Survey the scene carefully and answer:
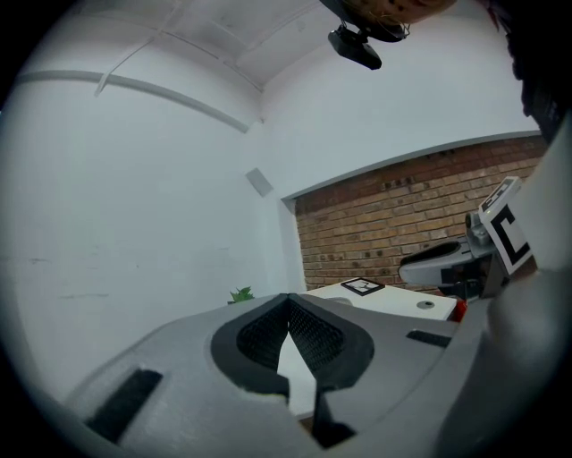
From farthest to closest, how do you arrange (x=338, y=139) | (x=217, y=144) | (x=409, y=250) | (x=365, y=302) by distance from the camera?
(x=217, y=144), (x=338, y=139), (x=409, y=250), (x=365, y=302)

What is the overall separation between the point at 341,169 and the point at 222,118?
107.0cm

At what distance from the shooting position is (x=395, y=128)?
558 mm

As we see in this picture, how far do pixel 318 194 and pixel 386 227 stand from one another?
0.55 metres

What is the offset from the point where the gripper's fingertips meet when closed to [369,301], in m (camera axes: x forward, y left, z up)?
(0.363, -0.343, -0.258)

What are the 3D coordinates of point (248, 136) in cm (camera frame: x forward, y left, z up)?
(108.5, 35.2, 85.2)

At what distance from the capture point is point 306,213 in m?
1.10

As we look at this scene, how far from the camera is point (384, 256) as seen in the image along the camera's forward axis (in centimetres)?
72.9

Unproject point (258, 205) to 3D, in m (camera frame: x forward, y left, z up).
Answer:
(1.086, 0.224, 0.188)

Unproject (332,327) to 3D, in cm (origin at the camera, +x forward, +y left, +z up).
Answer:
(5.8, -2.4, -5.1)

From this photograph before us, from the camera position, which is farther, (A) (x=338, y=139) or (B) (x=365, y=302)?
(A) (x=338, y=139)

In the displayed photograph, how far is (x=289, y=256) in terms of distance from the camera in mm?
1017

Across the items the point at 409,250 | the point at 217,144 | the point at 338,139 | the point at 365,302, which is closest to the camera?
the point at 365,302

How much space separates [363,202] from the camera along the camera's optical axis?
825 mm

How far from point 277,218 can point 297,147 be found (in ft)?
1.95

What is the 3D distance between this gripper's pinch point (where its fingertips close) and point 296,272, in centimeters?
97.6

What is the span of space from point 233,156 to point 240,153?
9.8 centimetres

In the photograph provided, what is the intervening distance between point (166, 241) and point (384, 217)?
1244 mm

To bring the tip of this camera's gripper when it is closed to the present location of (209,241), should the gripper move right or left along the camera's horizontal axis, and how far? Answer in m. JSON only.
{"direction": "left", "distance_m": 0.457}

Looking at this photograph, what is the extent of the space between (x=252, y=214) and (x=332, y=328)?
1015 millimetres

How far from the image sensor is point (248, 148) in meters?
1.05

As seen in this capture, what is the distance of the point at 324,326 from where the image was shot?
6.3 cm

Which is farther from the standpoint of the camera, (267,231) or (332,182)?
(267,231)

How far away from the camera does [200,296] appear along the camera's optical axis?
61.1 centimetres

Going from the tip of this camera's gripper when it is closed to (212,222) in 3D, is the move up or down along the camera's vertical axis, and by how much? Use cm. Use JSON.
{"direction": "up", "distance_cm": 8.9}

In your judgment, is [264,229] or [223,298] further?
[264,229]

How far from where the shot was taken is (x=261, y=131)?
1065 millimetres
